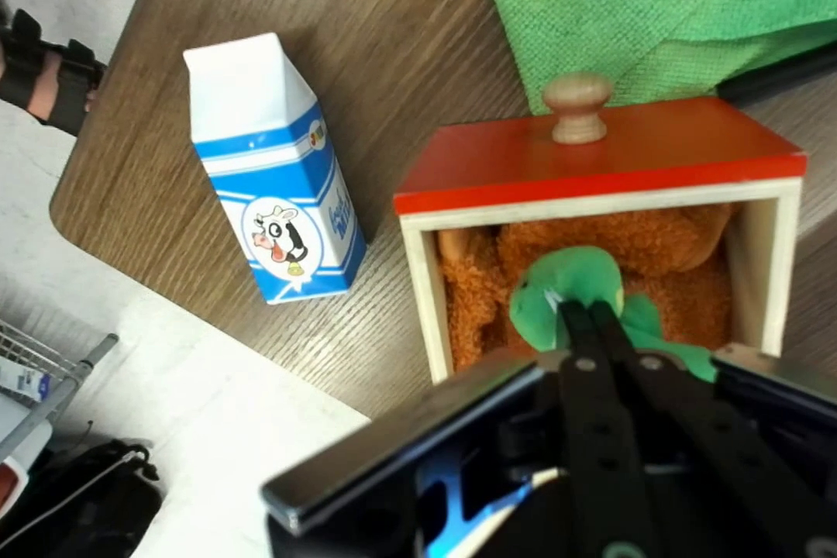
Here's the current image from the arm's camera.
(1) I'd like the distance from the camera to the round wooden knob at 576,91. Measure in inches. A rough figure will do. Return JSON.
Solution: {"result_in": 7}
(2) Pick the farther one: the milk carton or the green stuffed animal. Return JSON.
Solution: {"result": "milk carton"}
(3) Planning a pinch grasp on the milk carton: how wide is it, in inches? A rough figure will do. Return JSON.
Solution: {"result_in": 2}
